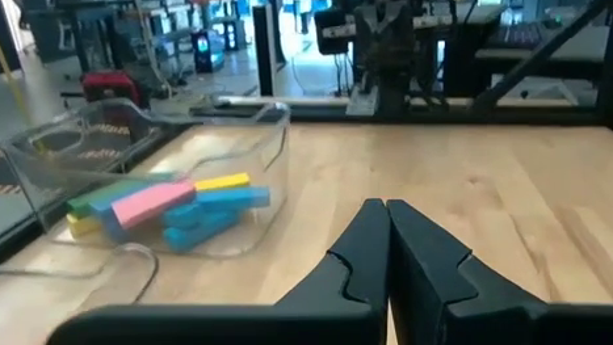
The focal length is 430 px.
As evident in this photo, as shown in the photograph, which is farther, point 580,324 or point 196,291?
point 196,291

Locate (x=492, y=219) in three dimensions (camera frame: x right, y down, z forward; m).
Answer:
(0.197, 0.050, 0.435)

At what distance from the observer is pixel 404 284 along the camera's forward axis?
0.08m

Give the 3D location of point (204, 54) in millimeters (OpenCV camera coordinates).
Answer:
(-1184, -1383, 5020)

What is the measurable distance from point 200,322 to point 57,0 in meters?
4.63

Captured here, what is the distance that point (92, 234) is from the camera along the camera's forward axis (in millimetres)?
448

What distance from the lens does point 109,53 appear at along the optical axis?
14.278 feet

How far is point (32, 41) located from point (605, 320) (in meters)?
5.86

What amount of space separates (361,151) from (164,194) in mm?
300

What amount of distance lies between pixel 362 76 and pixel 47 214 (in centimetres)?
56.1

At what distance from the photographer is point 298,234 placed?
44.0 cm

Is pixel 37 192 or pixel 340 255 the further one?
pixel 37 192

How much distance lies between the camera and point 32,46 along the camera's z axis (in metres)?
4.85

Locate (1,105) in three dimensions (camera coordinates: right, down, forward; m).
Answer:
(-2.978, -0.664, 4.387)

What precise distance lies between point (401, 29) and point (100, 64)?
4.56 meters

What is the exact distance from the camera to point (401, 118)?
2.410ft

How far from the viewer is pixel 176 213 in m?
0.43

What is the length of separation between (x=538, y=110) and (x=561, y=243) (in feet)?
1.34

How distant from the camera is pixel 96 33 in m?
4.30

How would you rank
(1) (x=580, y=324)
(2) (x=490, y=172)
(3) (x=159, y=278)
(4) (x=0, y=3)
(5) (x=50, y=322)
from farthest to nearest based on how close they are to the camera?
(4) (x=0, y=3), (2) (x=490, y=172), (3) (x=159, y=278), (5) (x=50, y=322), (1) (x=580, y=324)

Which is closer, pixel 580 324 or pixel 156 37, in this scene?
pixel 580 324

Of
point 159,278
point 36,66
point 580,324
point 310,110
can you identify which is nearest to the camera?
point 580,324

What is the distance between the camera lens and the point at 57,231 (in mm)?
470
